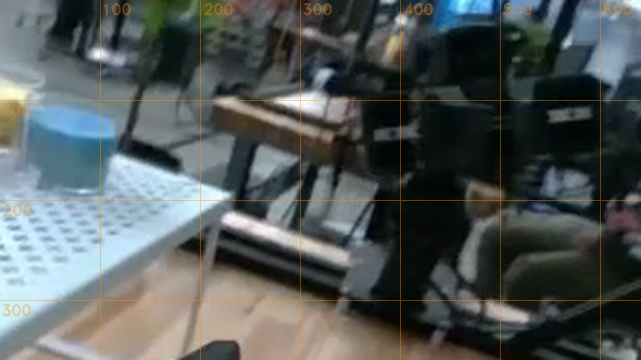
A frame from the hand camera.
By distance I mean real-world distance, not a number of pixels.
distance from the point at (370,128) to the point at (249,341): 249 millimeters.
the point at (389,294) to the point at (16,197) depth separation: 425 millimeters.
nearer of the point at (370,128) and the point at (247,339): The point at (370,128).
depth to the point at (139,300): 693 millimeters.
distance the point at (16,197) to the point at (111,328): 249 millimeters.
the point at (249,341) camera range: 669 millimeters.
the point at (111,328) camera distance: 618 millimeters.
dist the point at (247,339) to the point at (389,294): 221 millimeters.
